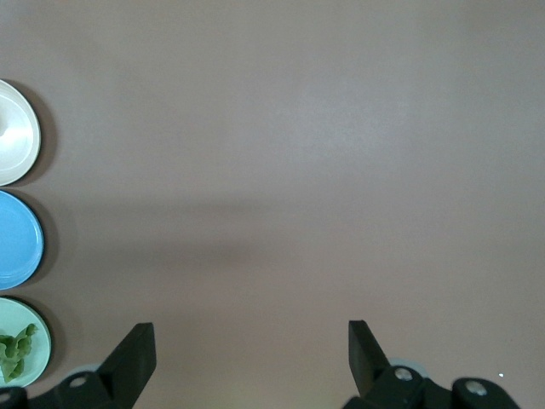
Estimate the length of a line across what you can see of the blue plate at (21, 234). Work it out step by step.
Actual size ≈ 15.6 cm
Opposite edges: (22, 201), (22, 282)
Size in pixels = 282 - 201 = 81 px
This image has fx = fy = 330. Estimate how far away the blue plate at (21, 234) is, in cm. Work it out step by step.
Depth = focal length × actual size / size in pixels = 330 × 15.6 / 81 = 63.6 cm
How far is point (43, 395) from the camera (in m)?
0.105
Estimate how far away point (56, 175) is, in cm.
62.3
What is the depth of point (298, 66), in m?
0.592
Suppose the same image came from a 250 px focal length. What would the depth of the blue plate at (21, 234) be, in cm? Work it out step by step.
Depth = focal length × actual size / size in pixels = 250 × 15.6 / 81 = 48.1 cm
